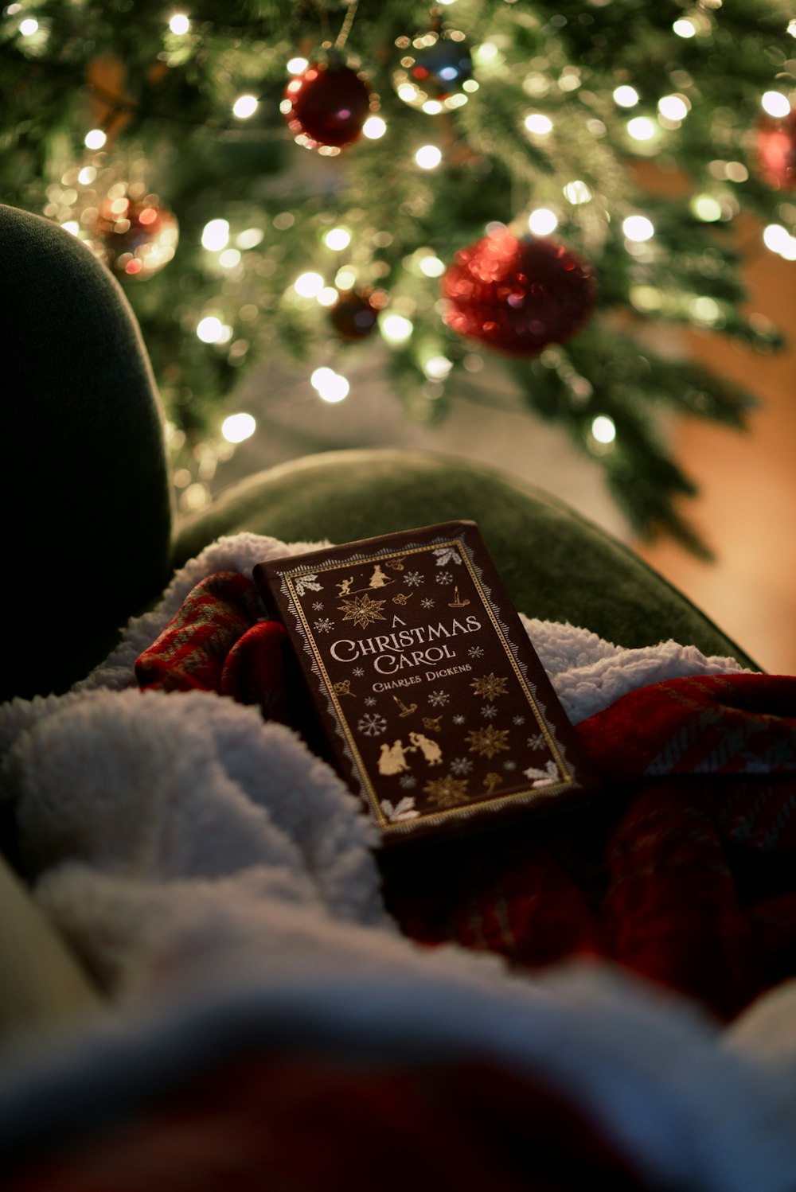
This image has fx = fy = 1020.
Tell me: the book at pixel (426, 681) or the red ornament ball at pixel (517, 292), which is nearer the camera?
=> the book
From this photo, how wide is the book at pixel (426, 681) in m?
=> 0.11 m
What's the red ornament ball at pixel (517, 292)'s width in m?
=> 0.10 m
